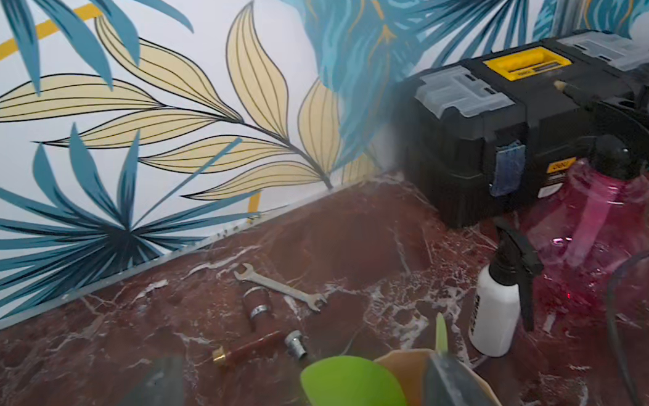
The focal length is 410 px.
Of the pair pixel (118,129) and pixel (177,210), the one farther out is pixel (177,210).
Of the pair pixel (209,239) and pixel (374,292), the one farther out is pixel (209,239).
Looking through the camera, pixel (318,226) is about 713 mm away.
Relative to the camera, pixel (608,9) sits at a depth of 757 mm.
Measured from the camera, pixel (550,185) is 685 mm away.
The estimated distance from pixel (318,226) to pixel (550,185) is 375 mm.
